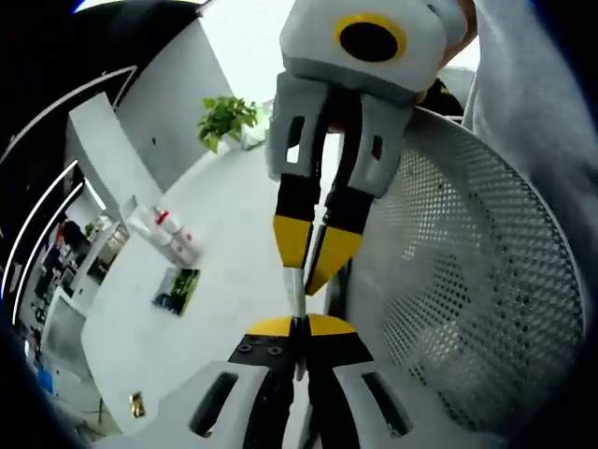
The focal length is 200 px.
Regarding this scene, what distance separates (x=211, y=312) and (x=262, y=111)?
1.126 m

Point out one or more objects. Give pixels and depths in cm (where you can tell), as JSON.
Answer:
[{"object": "long white table", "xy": [234, 234], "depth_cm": 43.5}, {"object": "leafy green potted plant", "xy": [227, 119], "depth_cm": 89.5}, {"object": "white perforated metal panel", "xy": [467, 281]}]

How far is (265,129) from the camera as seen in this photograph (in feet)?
3.380

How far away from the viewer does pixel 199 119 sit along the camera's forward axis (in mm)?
2203

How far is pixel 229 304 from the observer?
0.298 meters

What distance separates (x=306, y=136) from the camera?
0.096 metres

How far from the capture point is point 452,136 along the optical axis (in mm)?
91

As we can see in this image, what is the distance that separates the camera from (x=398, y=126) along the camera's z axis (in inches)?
3.60

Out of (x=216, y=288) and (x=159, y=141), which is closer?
(x=216, y=288)

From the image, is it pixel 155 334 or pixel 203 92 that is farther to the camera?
pixel 203 92

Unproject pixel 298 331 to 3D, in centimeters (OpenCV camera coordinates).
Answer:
(-0.2, 5.6, 9.3)

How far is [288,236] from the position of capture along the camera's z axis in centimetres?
10.5

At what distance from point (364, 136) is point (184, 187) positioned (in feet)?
3.598

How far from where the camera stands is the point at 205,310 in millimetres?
304

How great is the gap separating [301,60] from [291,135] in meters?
0.041

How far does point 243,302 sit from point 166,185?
3.751 meters

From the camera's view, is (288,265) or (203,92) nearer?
(288,265)

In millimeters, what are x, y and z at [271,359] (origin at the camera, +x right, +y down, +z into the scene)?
(-12, 50, 61)
